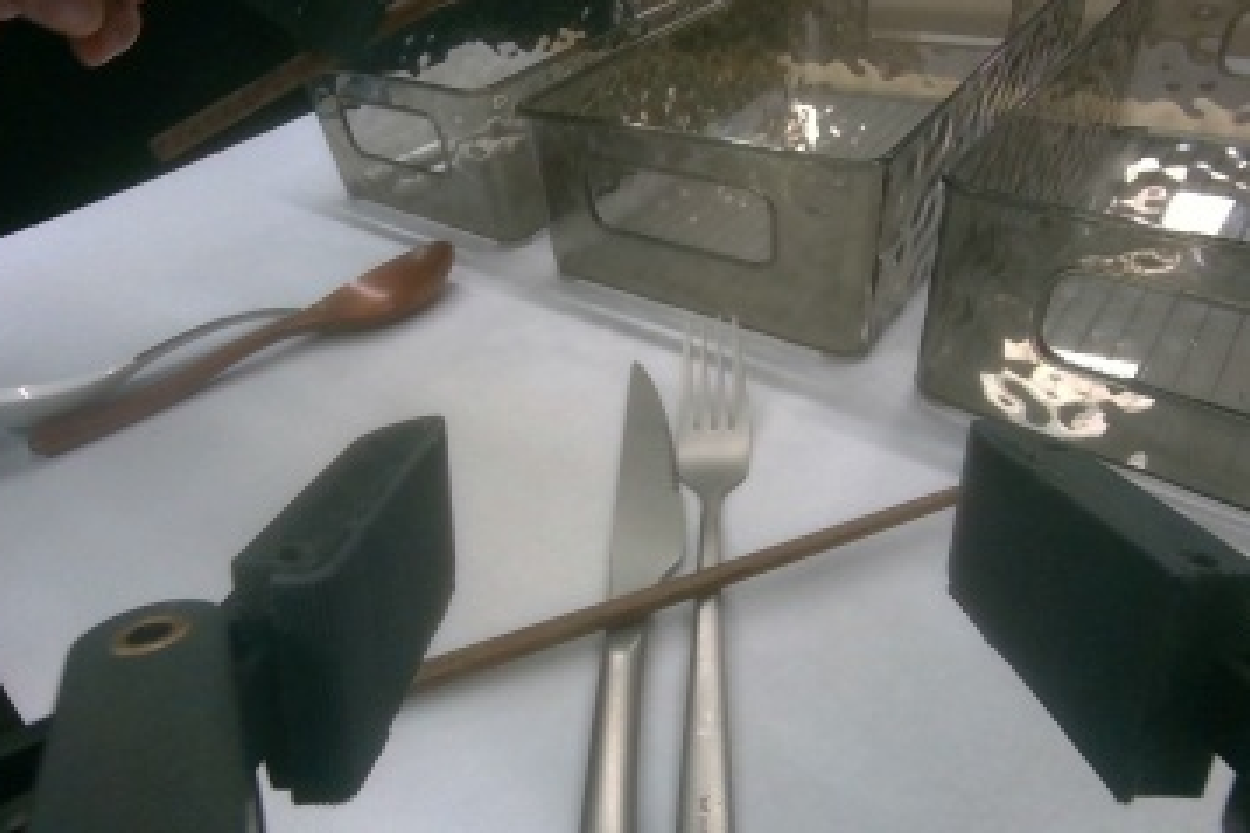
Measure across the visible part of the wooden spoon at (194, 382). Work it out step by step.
Real span ≈ 17.4 cm
Edge pixels: (45, 453), (450, 263)
Span in pixels = √((450 - 45)² + (453 - 263)²) = 447 px
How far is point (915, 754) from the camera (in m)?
0.172
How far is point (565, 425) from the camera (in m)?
0.271
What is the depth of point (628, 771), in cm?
17.3
